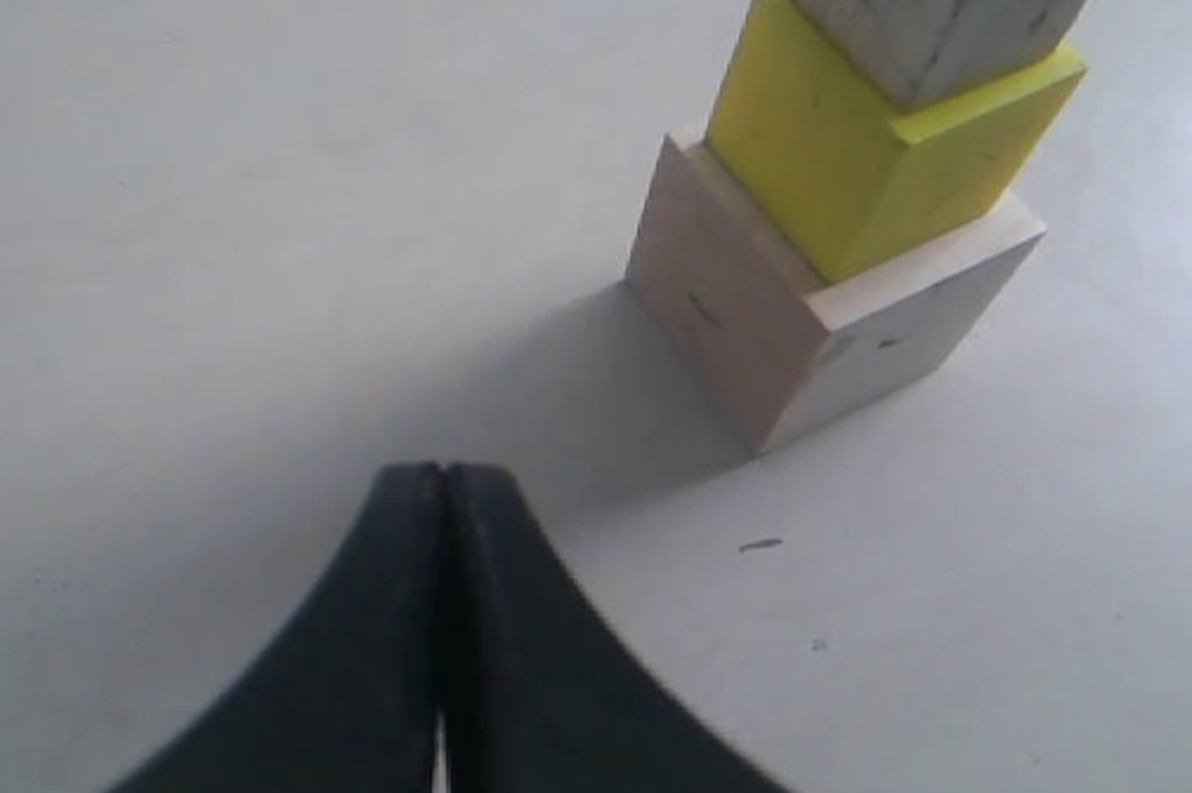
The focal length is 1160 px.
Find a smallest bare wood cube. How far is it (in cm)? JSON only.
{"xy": [794, 352], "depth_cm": 33.3}
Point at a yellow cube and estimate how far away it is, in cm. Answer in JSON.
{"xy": [862, 178], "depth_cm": 29.2}
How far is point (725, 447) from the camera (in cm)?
38.1
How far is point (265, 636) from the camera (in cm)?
34.1
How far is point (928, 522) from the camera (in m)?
0.369
